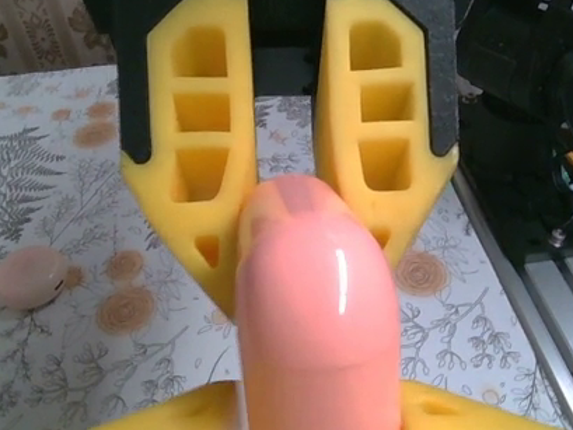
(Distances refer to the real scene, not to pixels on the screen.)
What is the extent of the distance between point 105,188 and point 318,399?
0.43 m

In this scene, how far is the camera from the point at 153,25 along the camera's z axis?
0.346ft

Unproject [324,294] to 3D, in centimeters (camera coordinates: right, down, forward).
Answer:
(0.5, 1.0, 6.6)

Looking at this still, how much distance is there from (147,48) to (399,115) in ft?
0.17

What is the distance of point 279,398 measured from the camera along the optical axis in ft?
0.21

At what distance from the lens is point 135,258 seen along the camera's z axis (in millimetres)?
407

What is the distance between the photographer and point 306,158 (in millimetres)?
477

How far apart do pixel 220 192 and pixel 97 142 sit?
44.6cm

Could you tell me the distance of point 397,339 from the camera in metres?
0.07

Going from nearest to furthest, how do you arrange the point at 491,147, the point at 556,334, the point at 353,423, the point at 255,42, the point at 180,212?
the point at 353,423
the point at 180,212
the point at 255,42
the point at 556,334
the point at 491,147

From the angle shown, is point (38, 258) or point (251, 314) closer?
point (251, 314)

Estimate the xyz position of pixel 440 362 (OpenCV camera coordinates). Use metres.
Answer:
(0.094, 0.089, 0.329)

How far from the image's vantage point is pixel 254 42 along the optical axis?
5.89 inches

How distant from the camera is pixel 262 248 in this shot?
7.1cm

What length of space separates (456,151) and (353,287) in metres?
0.05

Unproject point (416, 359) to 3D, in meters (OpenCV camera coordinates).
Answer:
(0.080, 0.088, 0.332)

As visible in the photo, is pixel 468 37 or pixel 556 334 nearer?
pixel 556 334

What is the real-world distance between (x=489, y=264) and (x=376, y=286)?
1.112ft

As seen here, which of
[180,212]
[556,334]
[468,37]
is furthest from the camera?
[468,37]

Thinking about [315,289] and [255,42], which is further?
[255,42]

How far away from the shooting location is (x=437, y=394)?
3.16 inches

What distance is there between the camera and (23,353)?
0.35 metres
